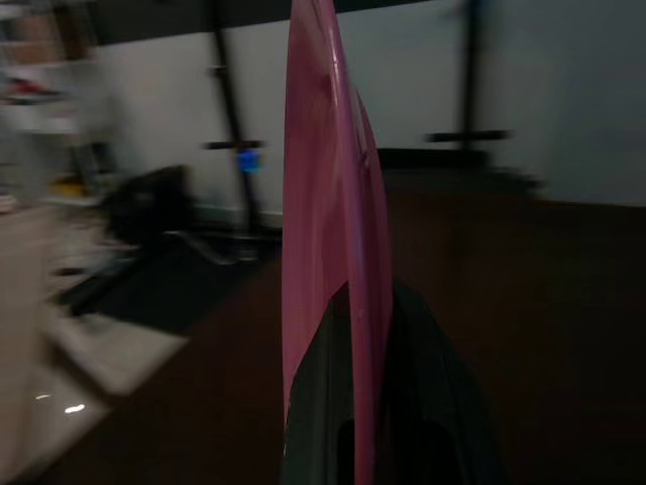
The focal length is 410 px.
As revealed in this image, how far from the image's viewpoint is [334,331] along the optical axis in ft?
0.26

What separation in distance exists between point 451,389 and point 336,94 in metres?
0.05

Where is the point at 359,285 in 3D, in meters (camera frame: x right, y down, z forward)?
(0.006, 0.008, 0.066)

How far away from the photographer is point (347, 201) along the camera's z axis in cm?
6.7

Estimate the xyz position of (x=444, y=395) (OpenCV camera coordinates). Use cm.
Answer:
(2.0, 2.7, 6.8)

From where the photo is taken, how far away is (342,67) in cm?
7.3

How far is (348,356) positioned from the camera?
0.241ft

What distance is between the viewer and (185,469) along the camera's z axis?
25.7 centimetres

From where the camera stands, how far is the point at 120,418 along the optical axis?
0.30 metres

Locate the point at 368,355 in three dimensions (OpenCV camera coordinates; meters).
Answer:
(0.007, 0.020, 0.067)

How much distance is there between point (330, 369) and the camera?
7.2 centimetres

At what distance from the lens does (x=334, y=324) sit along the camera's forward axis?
0.08m

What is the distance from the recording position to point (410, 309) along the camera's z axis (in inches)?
3.34
